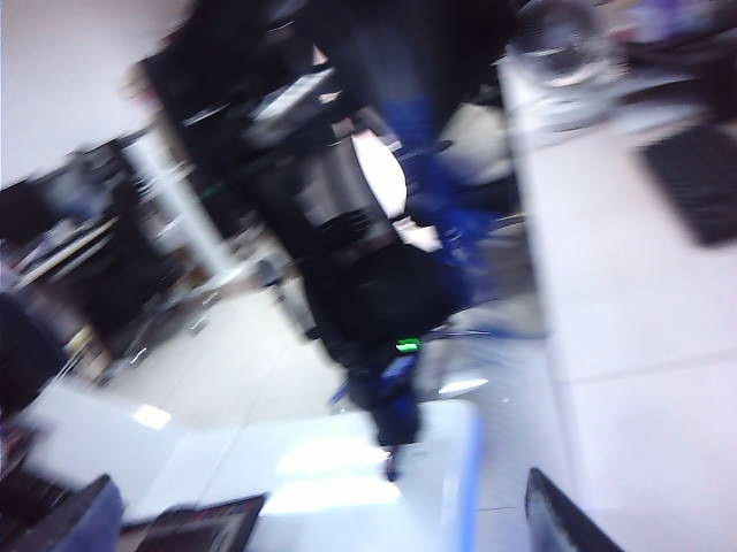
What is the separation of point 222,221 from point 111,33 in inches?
58.04

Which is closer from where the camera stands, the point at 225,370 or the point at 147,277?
the point at 225,370

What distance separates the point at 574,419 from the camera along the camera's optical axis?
1.710 ft

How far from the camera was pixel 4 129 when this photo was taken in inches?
129.04

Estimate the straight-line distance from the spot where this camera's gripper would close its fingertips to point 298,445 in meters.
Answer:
0.586

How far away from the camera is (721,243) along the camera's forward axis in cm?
66.7

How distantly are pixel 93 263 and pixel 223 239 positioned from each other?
2.718 ft

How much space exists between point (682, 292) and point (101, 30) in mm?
4055

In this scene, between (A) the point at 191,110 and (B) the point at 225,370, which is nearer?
(A) the point at 191,110

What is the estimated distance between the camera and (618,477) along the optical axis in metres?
0.449

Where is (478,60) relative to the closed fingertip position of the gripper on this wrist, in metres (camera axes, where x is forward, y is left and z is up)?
(0.055, -0.038, 0.099)

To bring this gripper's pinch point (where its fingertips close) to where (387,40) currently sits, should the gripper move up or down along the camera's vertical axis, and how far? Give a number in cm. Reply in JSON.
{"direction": "up", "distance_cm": 10.5}

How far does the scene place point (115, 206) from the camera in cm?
336.2

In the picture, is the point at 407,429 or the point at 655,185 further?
the point at 655,185

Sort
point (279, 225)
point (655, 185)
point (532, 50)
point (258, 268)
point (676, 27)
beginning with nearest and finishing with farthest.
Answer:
point (279, 225), point (655, 185), point (676, 27), point (532, 50), point (258, 268)

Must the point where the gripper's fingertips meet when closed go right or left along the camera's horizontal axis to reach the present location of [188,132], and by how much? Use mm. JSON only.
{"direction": "left", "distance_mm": 154}

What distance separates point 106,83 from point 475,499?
4002 mm

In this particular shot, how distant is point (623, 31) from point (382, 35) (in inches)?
52.34

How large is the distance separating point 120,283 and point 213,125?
3.298 metres

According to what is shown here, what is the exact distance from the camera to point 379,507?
51.7cm

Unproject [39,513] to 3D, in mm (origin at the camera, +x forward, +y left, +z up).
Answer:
(605, 388, -277)

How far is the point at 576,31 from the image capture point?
123.4cm

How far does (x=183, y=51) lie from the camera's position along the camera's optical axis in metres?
0.431

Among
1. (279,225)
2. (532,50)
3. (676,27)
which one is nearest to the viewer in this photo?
(279,225)

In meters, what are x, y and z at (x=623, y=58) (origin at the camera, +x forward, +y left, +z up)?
(1.288, -0.608, 0.530)

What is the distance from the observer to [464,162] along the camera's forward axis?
2094mm

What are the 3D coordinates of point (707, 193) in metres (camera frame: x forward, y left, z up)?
(0.725, -0.458, 0.111)
